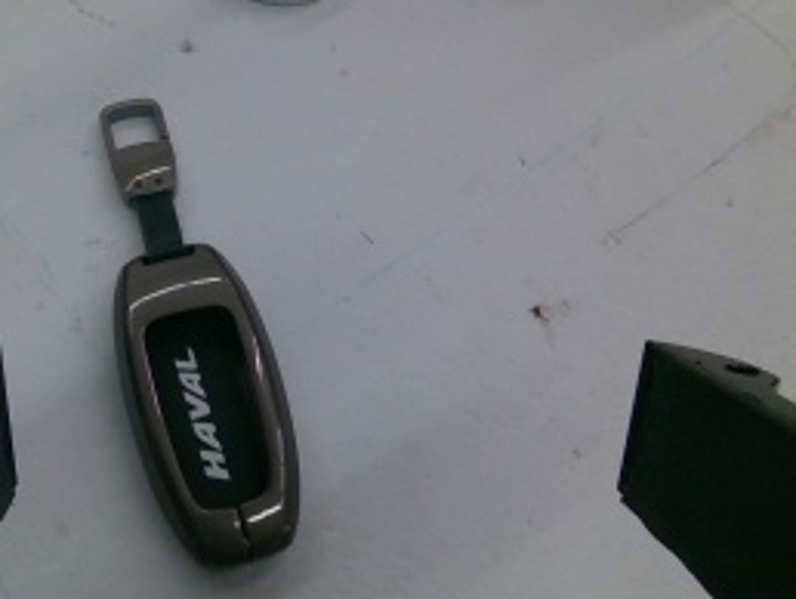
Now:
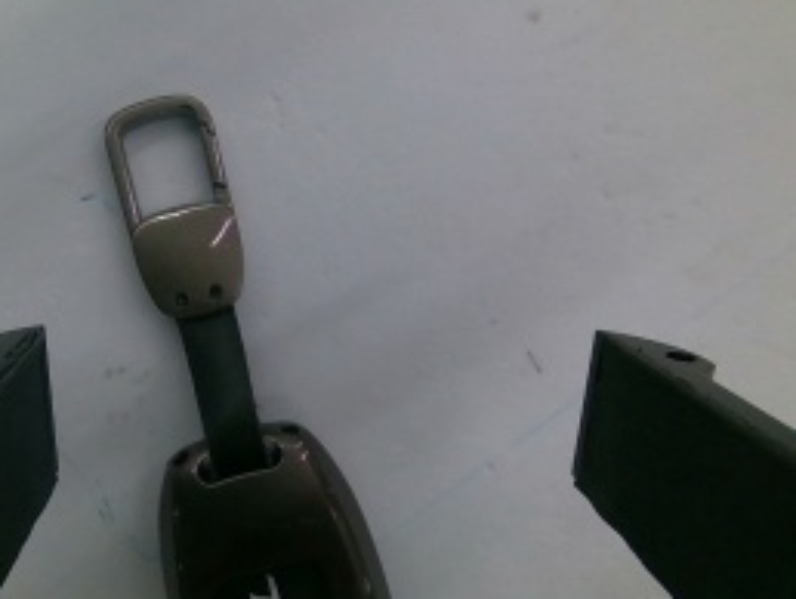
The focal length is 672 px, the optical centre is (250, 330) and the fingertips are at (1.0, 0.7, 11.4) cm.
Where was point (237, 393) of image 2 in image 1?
[170, 232]
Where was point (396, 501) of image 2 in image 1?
[283, 322]
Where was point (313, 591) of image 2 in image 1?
[215, 332]
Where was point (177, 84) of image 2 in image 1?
[144, 99]
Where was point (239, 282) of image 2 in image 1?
[175, 188]
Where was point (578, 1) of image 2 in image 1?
[368, 67]
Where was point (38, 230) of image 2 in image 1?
[54, 167]
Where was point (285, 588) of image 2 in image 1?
[199, 353]
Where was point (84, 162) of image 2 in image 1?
[86, 134]
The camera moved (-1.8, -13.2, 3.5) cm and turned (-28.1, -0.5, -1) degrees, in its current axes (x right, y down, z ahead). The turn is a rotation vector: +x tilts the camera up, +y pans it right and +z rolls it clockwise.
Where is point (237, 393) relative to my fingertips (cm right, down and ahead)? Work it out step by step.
Same point in image 1: (170, 232)
Lens distortion: small
Without the rotation = (170, 232) rotated by (28.1, 0.5, 1) degrees = (164, -167)
Shift in y = -167 - 393 = -560 px
Pixels from centre = -167 - 330 = -497 px
Depth = (focal length × move down - pixels from centre × move ahead) / shift = (672 × (-13.2) - (-497) × 3.5) / (-560) = (-8870.4 - (-1739.5)) / (-560) = -7130.9 / (-560) = 12.7 cm
Right of the camera = (x - centre x) × depth / focal length = (237 - 250) × 12.7 / 672 = -0.2 cm
Down from the camera = (y - centre y) × depth / focal length = (393 - 330) × 12.7 / 672 = 1.2 cm
From the fingertips = (right, down, depth) - fingertips = (-0.2, 1.2, 12.7) - (1.0, 0.7, 11.4) = (-1.2, 0.5, 1.3) cm
Is that point where the fingertips would close? maybe
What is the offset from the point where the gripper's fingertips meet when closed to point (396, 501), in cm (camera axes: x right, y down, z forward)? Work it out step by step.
Same point in image 1: (283, 322)
Lens distortion: small
Without the rotation = (283, 322) rotated by (28.1, 0.5, 1) degrees = (297, -38)
Shift in y = -38 - 501 = -539 px
Pixels from centre = -38 - 330 = -368 px
Depth = (focal length × move down - pixels from centre × move ahead) / shift = (672 × (-13.2) - (-368) × 3.5) / (-539) = (-8870.4 - (-1288)) / (-539) = -7582.4 / (-539) = 14.1 cm
Right of the camera = (x - centre x) × depth / focal length = (396 - 250) × 14.1 / 672 = 3.1 cm
Down from the camera = (y - centre y) × depth / focal length = (501 - 330) × 14.1 / 672 = 3.6 cm
From the fingertips = (right, down, depth) - fingertips = (3.1, 3.6, 14.1) - (1.0, 0.7, 11.4) = (2.1, 2.9, 2.7) cm
Is that point where the fingertips would close? no
